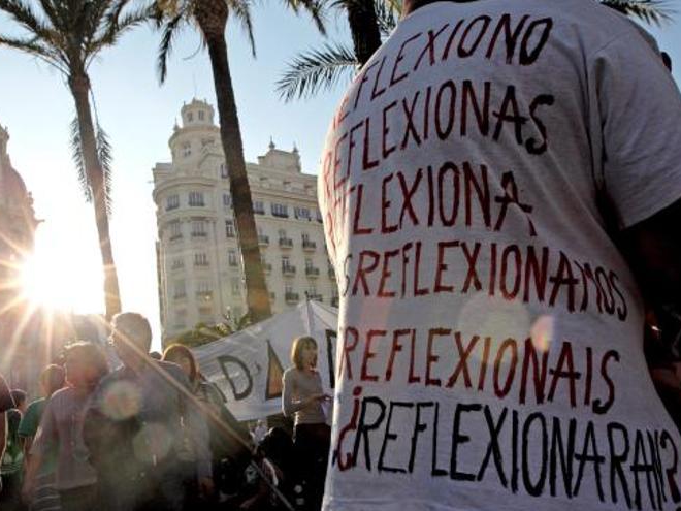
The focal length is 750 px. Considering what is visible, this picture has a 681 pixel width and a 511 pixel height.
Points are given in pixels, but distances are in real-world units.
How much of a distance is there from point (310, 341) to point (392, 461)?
6.80 metres

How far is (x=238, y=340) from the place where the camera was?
33.9 ft

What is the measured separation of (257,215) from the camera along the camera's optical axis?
7732 centimetres

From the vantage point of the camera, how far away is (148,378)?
5687 millimetres

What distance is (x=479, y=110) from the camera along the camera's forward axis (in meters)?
1.16

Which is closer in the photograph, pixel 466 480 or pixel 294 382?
pixel 466 480

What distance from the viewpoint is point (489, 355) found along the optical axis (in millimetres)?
1033

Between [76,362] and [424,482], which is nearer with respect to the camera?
[424,482]

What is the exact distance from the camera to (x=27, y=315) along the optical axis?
43363 millimetres

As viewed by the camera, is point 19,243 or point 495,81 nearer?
point 495,81

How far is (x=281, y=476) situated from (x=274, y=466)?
0.48 ft

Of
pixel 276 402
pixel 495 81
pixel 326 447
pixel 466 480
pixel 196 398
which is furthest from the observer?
pixel 276 402

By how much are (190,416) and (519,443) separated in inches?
210

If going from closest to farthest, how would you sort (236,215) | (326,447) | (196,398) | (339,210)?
1. (339,210)
2. (196,398)
3. (326,447)
4. (236,215)

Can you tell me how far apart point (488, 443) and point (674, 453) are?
0.84 ft

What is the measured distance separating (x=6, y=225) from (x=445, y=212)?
4902 cm

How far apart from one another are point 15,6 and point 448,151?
17.1 m

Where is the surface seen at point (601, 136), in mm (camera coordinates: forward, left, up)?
(1100, -374, 170)

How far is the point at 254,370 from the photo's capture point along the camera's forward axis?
10131mm

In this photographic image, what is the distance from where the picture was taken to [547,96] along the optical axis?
1.12 metres

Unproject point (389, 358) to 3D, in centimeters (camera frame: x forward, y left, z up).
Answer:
(114, -7, -15)

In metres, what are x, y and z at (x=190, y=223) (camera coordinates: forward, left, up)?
(74.42, 14.93, 3.18)

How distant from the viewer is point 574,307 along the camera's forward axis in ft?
3.41
